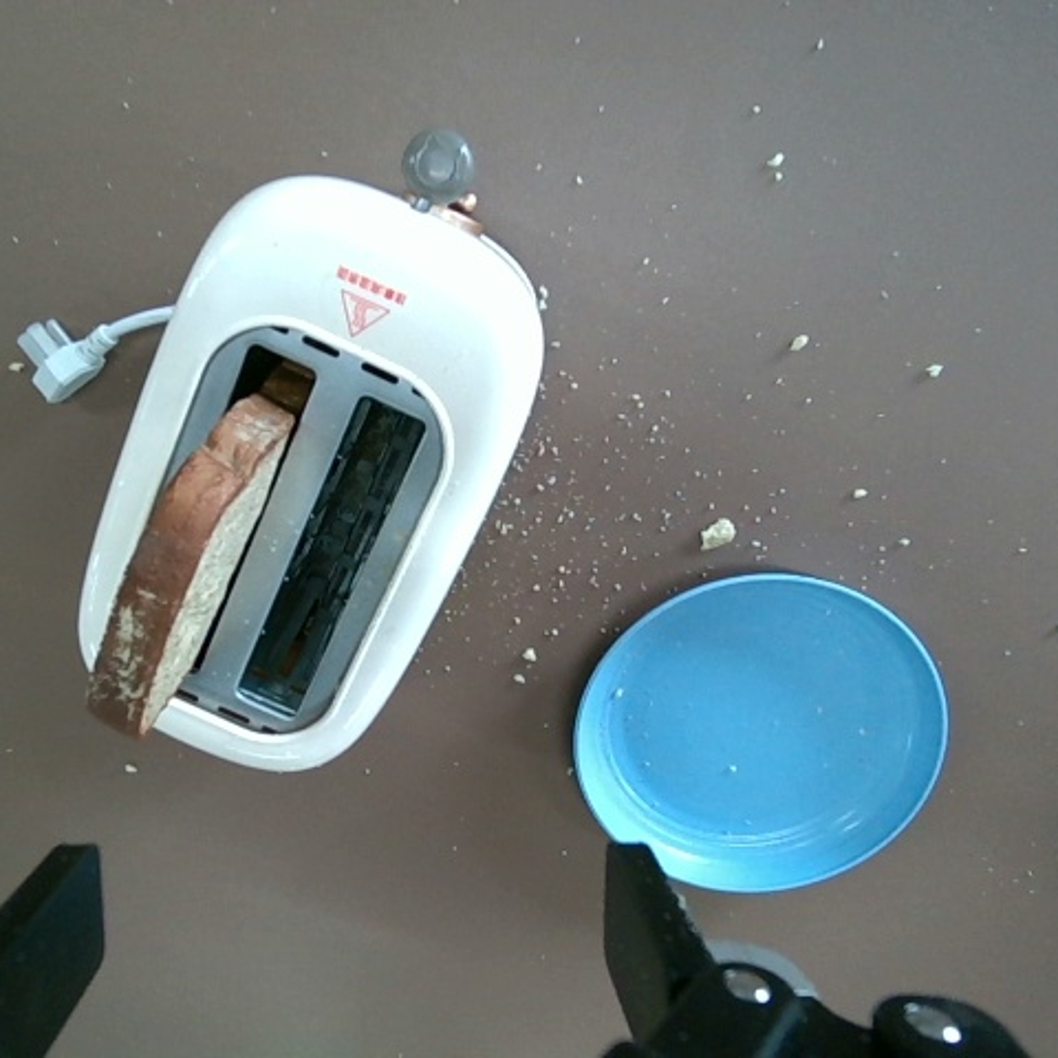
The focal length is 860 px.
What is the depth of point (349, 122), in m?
0.410
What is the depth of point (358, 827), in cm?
53.5
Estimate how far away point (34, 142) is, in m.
0.425
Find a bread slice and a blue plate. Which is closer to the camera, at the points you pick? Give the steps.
Bread slice: pixel (206, 516), depth ≈ 24.1 cm
Blue plate: pixel (763, 726), depth ≈ 48.2 cm
Compare the depths: 24.1 < 48.2
Answer: bread slice
